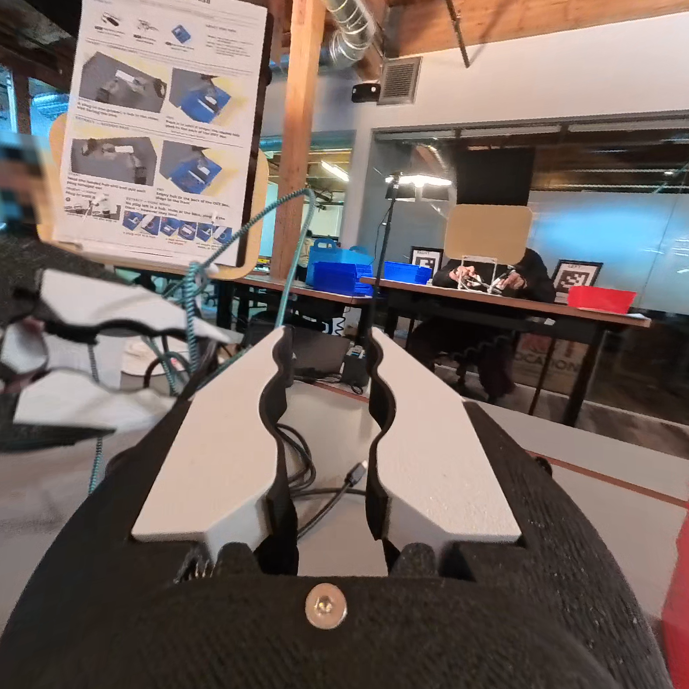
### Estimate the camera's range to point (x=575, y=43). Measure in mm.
3165 mm

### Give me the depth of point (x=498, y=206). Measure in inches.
60.7 in

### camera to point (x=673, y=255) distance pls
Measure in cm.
308.7 cm

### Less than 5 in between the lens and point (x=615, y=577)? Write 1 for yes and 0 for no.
1

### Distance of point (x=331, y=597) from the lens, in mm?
50 mm

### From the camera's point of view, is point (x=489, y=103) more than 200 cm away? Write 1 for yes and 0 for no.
1

